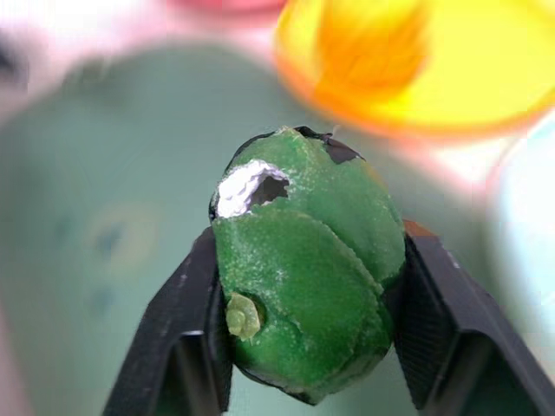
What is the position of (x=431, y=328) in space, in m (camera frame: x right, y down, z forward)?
(0.028, 0.022, 0.061)

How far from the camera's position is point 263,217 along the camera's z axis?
0.060 metres

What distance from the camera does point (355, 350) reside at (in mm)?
61

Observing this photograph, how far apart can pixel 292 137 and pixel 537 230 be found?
0.146 meters

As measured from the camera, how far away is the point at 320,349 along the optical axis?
0.058 metres

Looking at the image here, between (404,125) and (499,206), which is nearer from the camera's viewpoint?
(499,206)

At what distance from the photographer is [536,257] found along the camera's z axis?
0.146 metres

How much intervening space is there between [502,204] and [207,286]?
0.154 m

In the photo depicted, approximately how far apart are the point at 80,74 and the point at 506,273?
302 mm

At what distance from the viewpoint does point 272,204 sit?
6.1 centimetres

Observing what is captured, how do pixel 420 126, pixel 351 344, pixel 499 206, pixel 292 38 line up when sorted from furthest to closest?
pixel 292 38 → pixel 420 126 → pixel 499 206 → pixel 351 344

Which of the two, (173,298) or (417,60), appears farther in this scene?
(417,60)

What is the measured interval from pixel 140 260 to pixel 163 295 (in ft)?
0.386

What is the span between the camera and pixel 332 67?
0.210m

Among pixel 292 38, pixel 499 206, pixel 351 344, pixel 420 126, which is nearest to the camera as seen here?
pixel 351 344

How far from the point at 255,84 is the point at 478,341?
215 mm

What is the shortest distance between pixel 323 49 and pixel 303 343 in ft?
0.633

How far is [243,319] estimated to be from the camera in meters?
0.060

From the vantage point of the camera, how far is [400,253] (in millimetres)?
68

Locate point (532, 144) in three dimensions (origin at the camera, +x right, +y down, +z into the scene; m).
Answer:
(0.133, -0.032, 0.173)

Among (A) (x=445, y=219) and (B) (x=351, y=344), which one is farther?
(A) (x=445, y=219)

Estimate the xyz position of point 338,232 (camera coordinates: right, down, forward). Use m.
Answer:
(0.012, 0.004, 0.061)

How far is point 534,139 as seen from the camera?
175 mm
